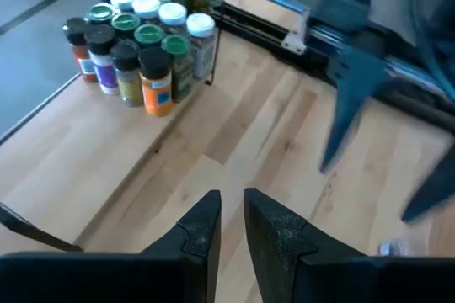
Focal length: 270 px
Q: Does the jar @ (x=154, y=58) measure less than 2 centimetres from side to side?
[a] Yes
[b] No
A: [b] No
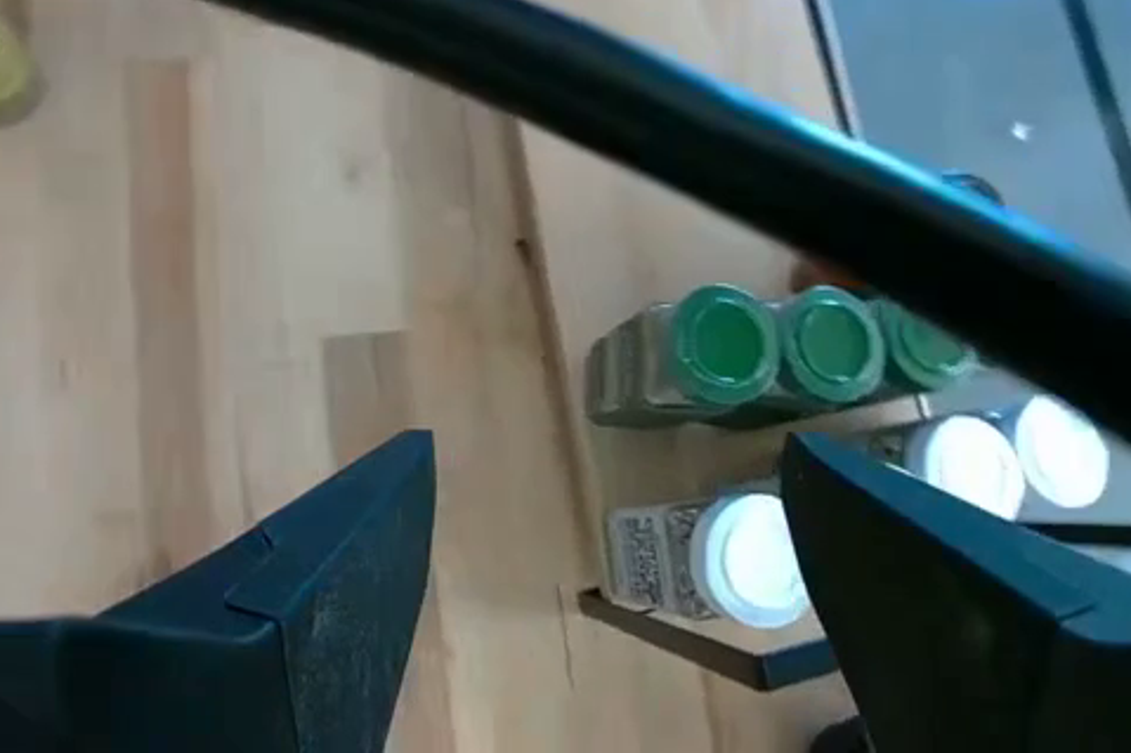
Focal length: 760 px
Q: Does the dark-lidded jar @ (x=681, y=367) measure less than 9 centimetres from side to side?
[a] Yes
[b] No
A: [a] Yes
